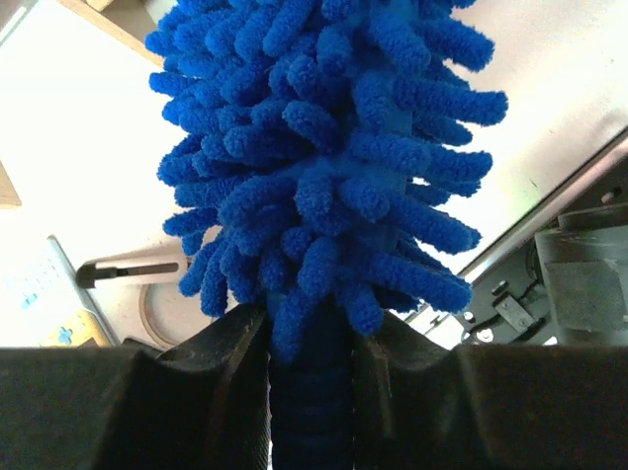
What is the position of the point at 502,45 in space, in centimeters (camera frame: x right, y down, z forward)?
(15.9, -16.0, 32.4)

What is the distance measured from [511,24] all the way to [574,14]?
0.151ft

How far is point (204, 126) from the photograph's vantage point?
0.104 metres

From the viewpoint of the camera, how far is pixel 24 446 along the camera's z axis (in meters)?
0.029

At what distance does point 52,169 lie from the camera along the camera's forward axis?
440mm

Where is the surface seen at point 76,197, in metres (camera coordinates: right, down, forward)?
(-0.266, -0.042, 0.432)

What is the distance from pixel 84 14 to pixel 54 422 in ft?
1.132

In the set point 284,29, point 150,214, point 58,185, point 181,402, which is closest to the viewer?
point 181,402

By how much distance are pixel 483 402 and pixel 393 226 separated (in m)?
0.065

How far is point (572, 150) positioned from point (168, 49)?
323 millimetres

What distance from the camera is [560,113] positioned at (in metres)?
0.314

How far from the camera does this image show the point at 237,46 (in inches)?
3.82

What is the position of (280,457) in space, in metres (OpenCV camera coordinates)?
(-0.009, 0.062, 0.107)

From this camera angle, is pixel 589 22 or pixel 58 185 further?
pixel 58 185

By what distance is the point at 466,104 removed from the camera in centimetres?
8.9

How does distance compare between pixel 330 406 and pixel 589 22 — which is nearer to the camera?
pixel 330 406

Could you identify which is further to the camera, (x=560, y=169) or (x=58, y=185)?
(x=58, y=185)

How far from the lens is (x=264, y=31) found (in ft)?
0.312

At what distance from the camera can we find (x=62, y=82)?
0.435 metres

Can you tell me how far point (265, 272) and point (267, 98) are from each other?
0.147 feet

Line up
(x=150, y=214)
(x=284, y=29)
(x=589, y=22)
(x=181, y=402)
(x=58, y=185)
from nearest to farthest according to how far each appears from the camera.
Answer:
(x=181, y=402), (x=284, y=29), (x=589, y=22), (x=150, y=214), (x=58, y=185)

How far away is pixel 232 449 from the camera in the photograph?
6.7cm

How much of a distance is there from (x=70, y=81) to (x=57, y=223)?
16.1 centimetres
